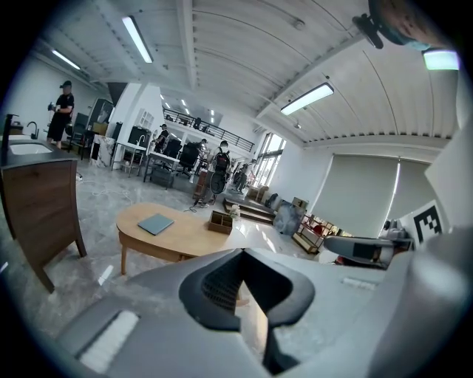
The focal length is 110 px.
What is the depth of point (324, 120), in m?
1.859
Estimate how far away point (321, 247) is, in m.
1.871
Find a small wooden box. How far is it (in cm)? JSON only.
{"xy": [220, 221], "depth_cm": 93.5}
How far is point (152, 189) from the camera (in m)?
2.084
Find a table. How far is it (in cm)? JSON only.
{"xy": [173, 238], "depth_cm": 58.3}
